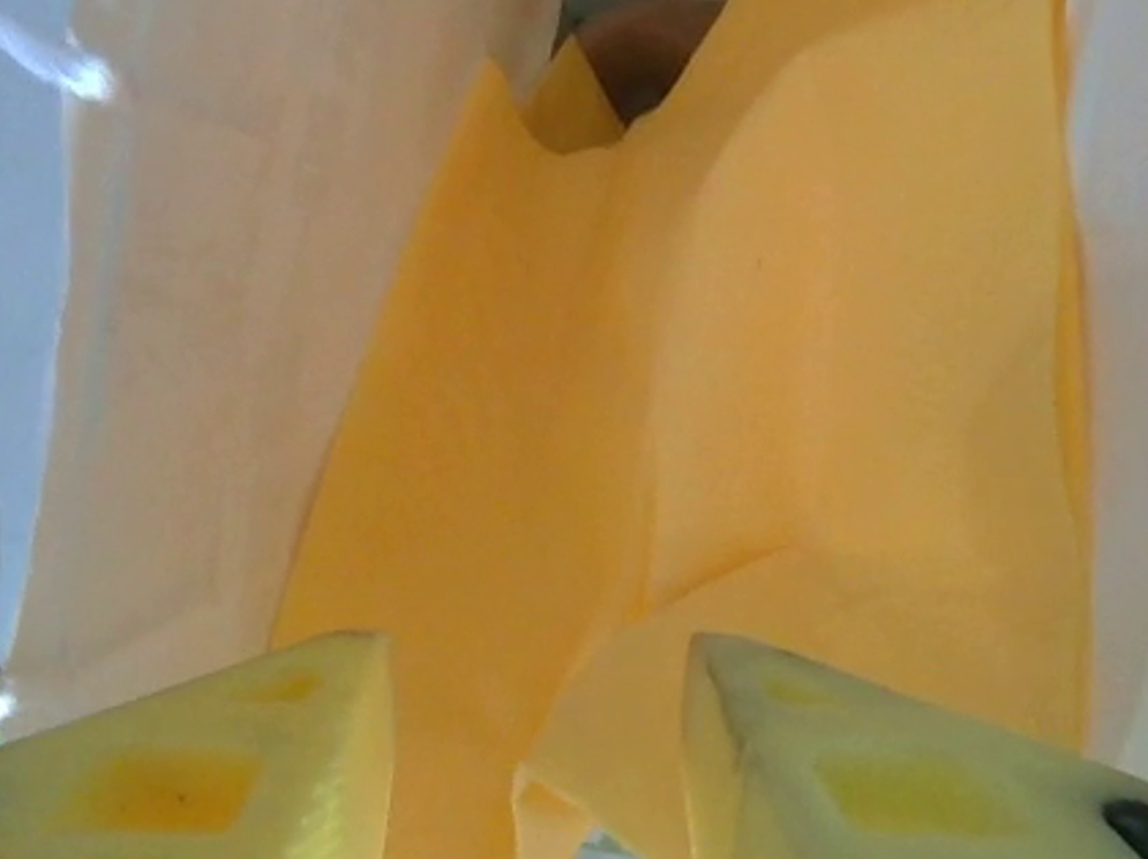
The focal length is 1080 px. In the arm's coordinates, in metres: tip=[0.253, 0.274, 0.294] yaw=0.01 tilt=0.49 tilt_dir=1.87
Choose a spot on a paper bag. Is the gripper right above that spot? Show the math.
Paper bag: pixel (287, 58)
Spot straight below the gripper: (655, 400)
Gap right in the picture ~ -0.049 m
Gap up in the picture ~ 0.071 m
Picture right, in the arm's axes = (cos(yaw), sin(yaw)) = (cos(0.01), sin(0.01)) = (1.000, 0.010)
Picture up, in the arm's axes = (-sin(yaw), cos(yaw)) = (-0.010, 1.000)
Move = gap right * picture right + gap up * picture up = -0.049 * (1.000, 0.010) + 0.071 * (-0.010, 1.000) = (-0.050, 0.071) m
Goal = tip + move = (0.253, 0.274) + (-0.050, 0.071) = (0.203, 0.345) m
Distance to move = sqrt((-0.050)**2 + 0.071**2) = 0.087 m
Lined up (within 0.02 m)? 0.087 >= 0.02, so no
